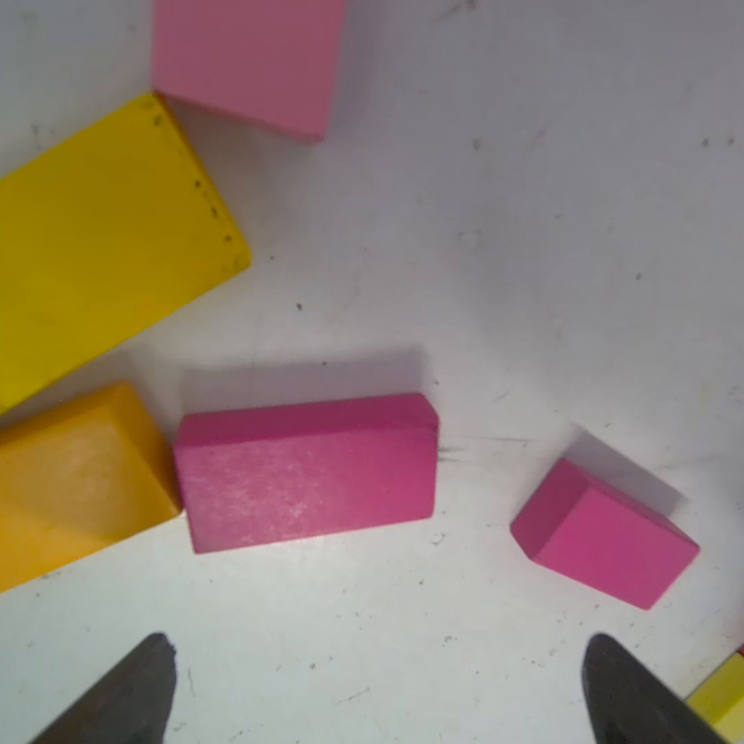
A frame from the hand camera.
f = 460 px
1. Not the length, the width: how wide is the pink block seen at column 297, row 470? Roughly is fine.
3 centimetres.
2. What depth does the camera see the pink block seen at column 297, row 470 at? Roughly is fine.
10 centimetres.
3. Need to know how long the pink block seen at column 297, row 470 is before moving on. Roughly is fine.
6 centimetres.
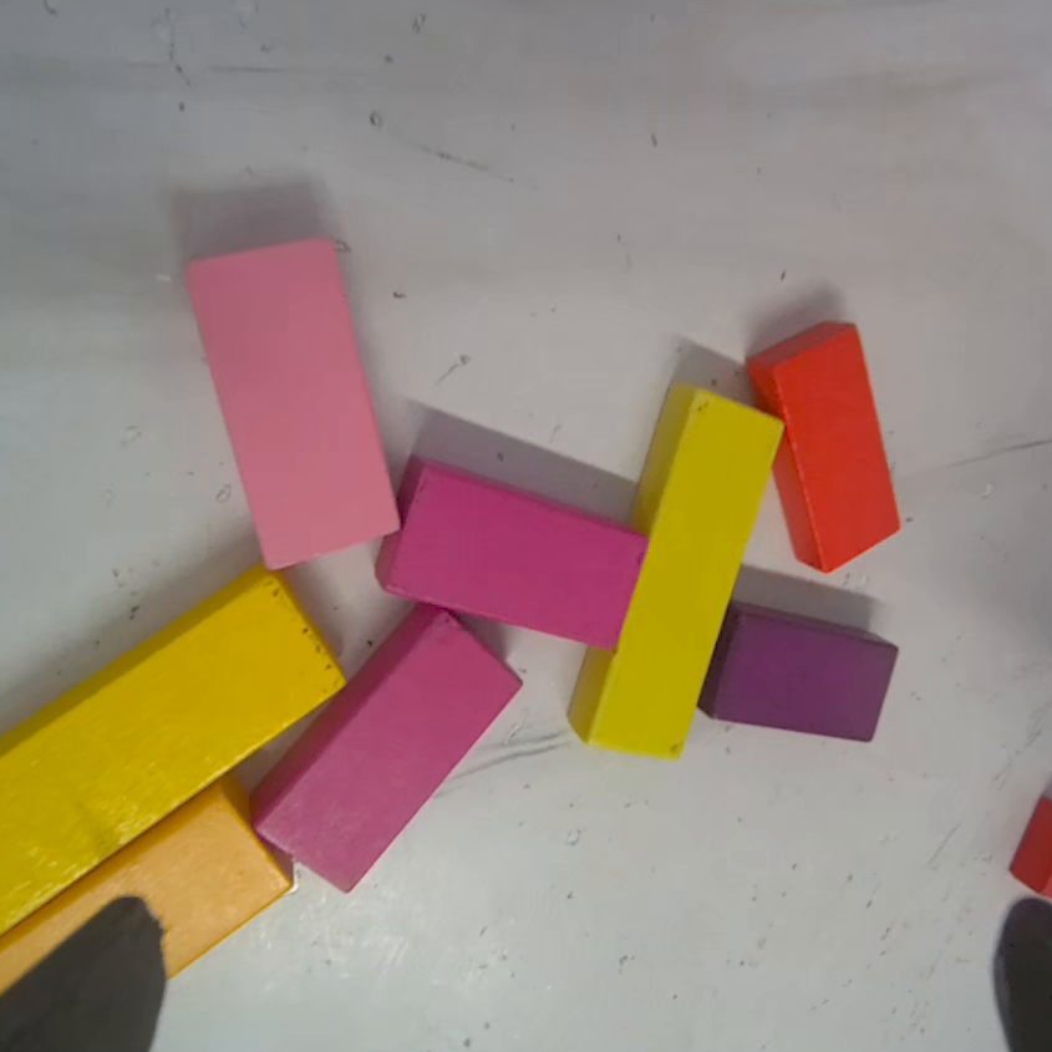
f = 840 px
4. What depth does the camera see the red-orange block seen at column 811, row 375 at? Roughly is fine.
22 centimetres.
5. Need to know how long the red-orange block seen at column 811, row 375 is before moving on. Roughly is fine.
6 centimetres.
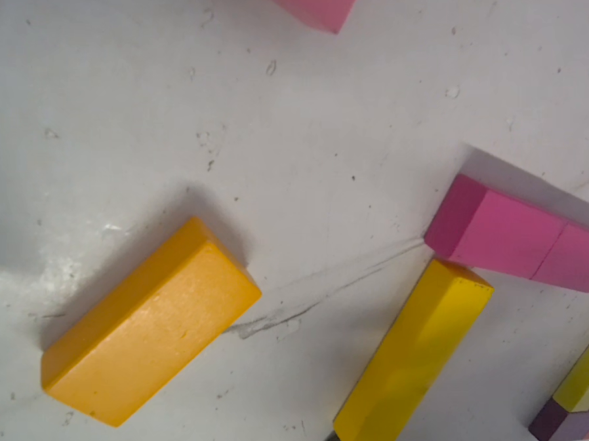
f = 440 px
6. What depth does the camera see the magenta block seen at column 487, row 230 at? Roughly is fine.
16 centimetres.
